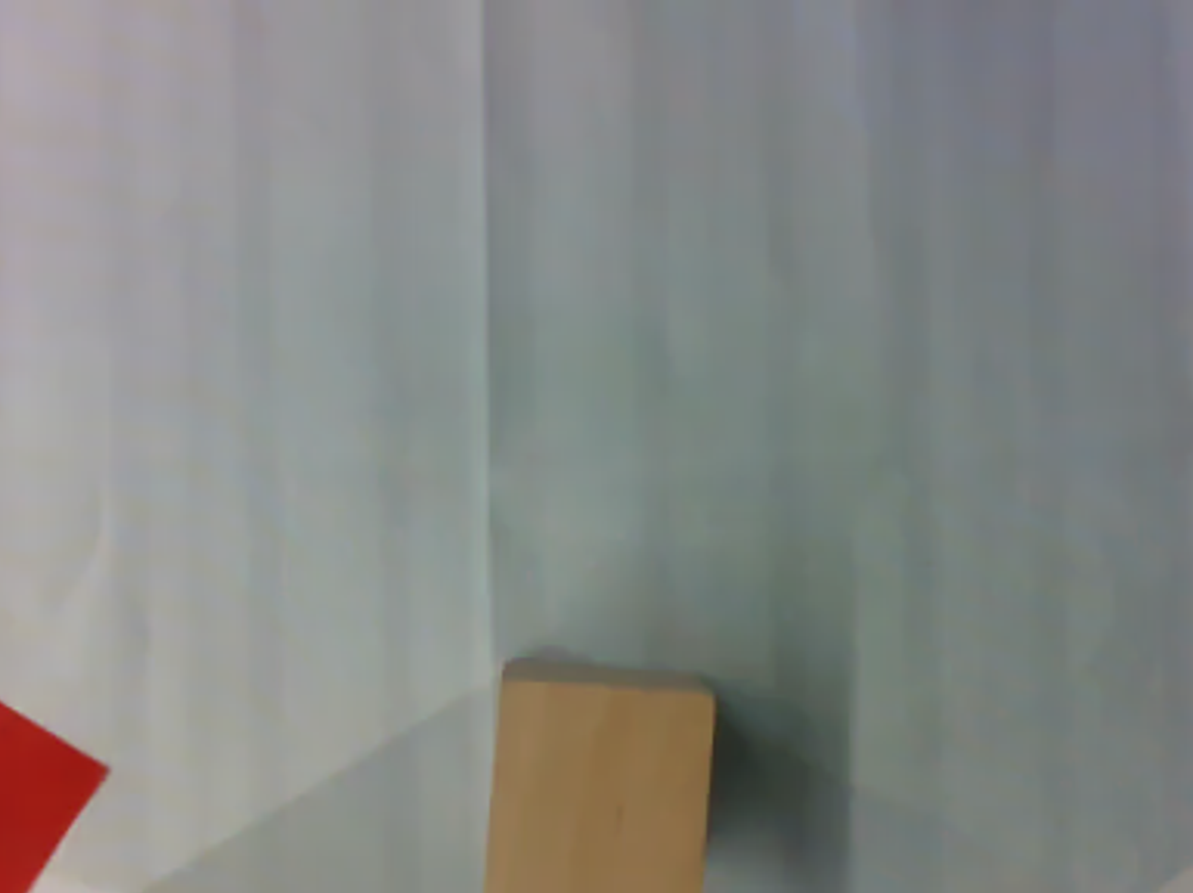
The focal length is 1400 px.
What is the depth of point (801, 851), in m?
0.427
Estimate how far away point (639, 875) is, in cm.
36.9
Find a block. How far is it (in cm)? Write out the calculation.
Location: (605, 730)
Edge pixels: (495, 782), (708, 798)
Size in pixels = √((708 - 495)² + (798 - 782)²) = 214 px
Physical size ≈ 5.6 cm
Distance = focal length · physical size / size in pixels = 1400 · 5.6 / 214 = 36.6 cm
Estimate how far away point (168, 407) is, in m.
0.423
